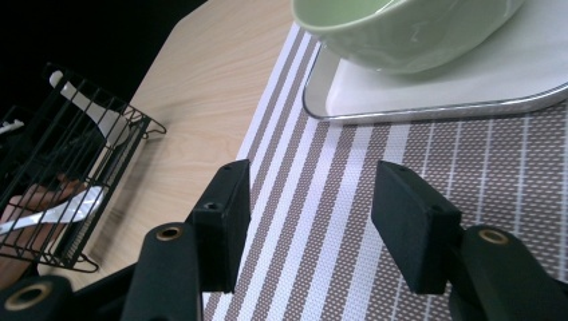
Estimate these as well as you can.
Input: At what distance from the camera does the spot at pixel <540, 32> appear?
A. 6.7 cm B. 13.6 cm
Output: B
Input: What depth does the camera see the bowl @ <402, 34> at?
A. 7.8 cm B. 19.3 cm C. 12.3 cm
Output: C
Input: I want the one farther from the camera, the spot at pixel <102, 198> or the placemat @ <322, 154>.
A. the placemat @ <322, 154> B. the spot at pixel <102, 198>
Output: B
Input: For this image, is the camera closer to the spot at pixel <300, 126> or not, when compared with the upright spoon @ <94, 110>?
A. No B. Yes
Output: B
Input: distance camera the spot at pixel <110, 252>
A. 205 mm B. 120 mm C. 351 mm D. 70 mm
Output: C
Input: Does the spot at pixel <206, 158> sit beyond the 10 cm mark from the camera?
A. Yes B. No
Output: A
